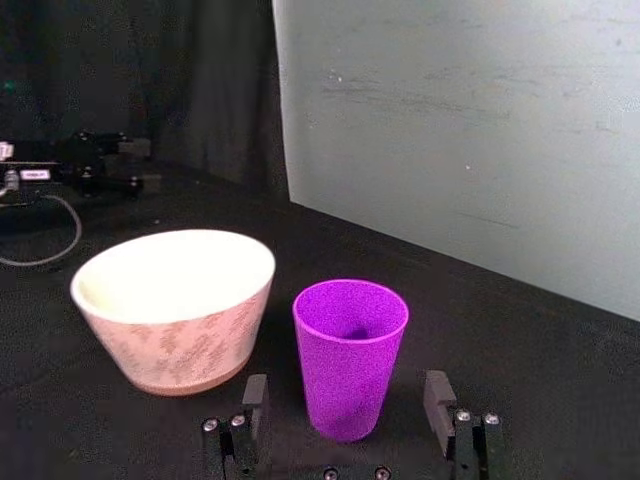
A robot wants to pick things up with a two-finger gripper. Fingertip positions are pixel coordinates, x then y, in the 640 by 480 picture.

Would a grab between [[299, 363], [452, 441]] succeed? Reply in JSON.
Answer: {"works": false, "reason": "finger_hits_object"}

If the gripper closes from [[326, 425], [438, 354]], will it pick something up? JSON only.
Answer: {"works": false, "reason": "slips"}

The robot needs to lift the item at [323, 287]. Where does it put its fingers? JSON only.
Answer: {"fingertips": [[276, 340], [419, 354]]}

